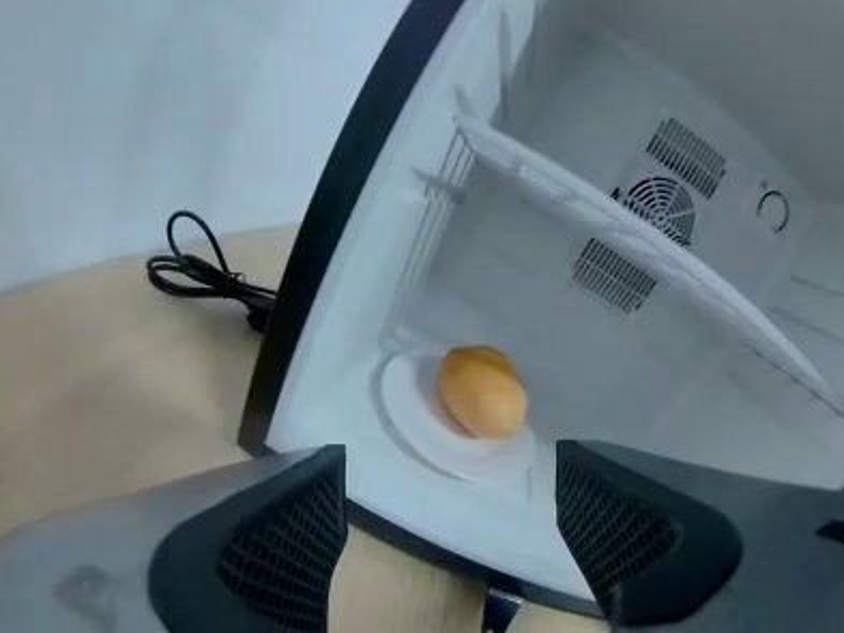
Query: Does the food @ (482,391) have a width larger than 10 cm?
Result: no
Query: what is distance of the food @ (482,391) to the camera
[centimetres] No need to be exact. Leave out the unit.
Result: 25
